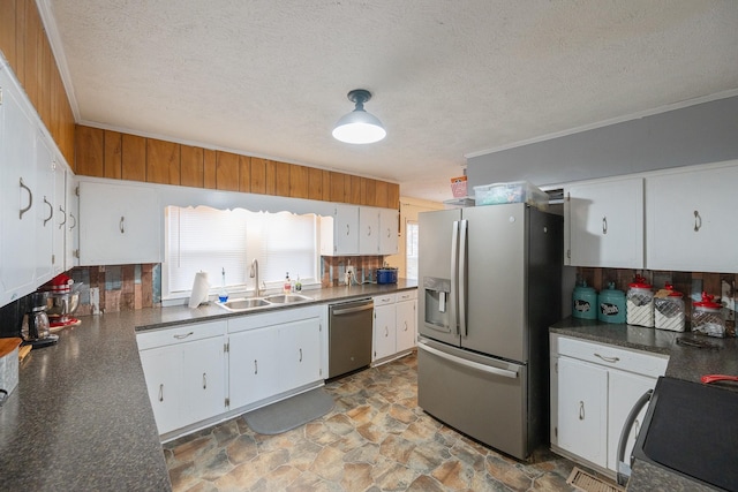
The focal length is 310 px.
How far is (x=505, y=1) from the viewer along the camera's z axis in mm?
1177

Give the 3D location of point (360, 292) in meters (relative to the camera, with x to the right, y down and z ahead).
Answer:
(-0.10, 0.54, 3.61)

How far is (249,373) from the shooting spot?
8.77 feet

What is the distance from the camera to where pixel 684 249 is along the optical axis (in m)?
1.95

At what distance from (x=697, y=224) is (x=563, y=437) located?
1.60 meters

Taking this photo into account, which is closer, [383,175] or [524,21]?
[524,21]

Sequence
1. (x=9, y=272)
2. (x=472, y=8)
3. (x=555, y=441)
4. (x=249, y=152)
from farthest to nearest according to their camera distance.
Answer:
1. (x=249, y=152)
2. (x=555, y=441)
3. (x=472, y=8)
4. (x=9, y=272)

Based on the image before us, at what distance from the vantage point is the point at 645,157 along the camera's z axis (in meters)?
2.17

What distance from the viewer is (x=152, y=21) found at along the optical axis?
1.29m

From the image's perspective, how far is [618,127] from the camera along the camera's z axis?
7.43 ft

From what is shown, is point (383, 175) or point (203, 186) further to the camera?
point (383, 175)

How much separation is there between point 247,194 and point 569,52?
108 inches

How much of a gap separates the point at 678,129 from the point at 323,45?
7.68ft

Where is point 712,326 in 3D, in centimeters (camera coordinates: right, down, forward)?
(216, 51, 195)

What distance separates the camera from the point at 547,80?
174 centimetres

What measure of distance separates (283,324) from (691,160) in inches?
129

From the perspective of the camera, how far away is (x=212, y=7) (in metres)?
1.21

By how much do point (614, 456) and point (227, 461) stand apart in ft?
8.06

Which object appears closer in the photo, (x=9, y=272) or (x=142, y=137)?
(x=9, y=272)

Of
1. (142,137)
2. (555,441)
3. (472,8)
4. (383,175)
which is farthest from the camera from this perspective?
(383,175)

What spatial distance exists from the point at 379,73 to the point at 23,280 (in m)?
1.71

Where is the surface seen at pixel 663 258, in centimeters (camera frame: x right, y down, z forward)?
(192, 8, 201)

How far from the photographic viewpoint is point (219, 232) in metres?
3.18
